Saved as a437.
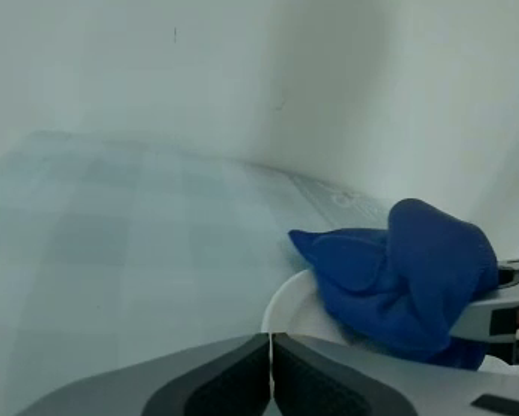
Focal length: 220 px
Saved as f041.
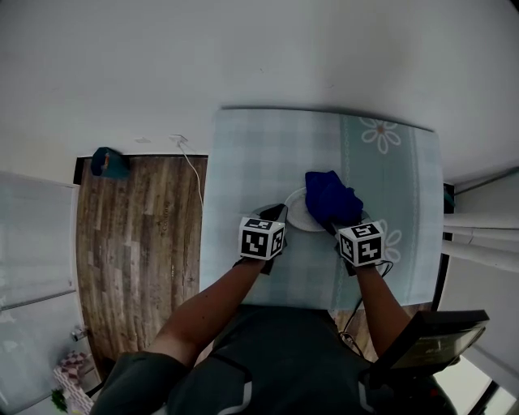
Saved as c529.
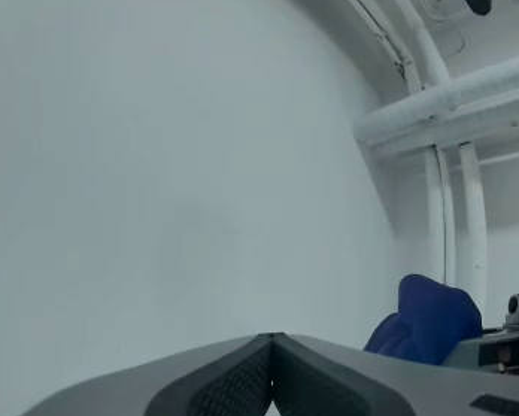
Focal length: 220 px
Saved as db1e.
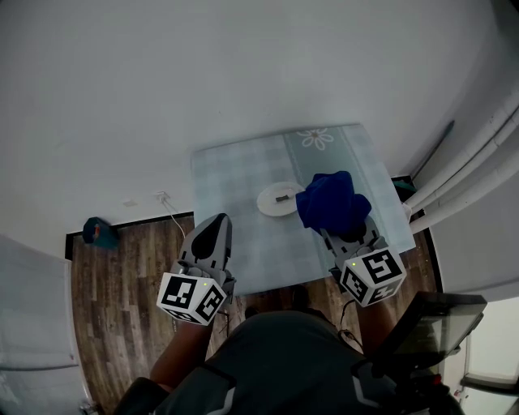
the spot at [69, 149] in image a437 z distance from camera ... 0.245 m
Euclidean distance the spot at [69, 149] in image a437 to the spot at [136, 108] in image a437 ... 0.108 m
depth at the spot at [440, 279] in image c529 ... 0.792 m
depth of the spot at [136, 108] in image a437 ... 0.291 m
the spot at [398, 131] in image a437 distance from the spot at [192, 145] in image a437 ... 0.426 m
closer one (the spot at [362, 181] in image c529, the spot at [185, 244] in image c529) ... the spot at [185, 244] in image c529
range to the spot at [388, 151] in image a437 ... 0.457 m
